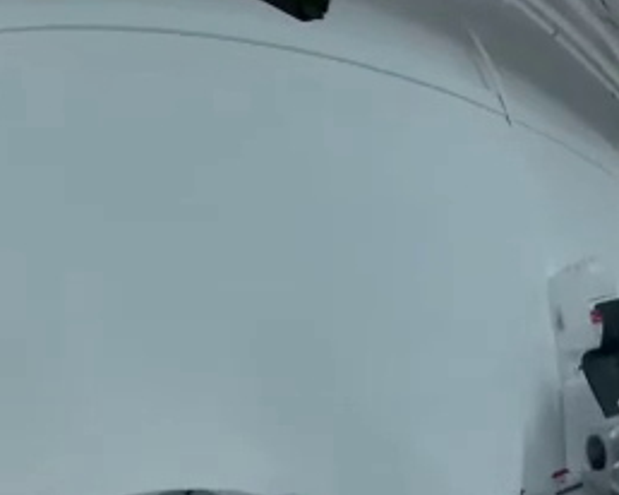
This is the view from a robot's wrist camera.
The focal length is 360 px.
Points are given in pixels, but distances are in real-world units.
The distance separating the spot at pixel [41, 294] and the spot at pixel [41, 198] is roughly 21.6 centimeters.
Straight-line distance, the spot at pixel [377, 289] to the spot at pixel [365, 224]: 17.9 centimeters.
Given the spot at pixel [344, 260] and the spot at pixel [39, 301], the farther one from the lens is the spot at pixel [344, 260].
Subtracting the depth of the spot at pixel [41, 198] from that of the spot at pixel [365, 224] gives 41.1 centimeters.
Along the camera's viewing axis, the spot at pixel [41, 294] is 57.0 centimeters out.
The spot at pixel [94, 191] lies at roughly 69.6 centimeters from the camera.
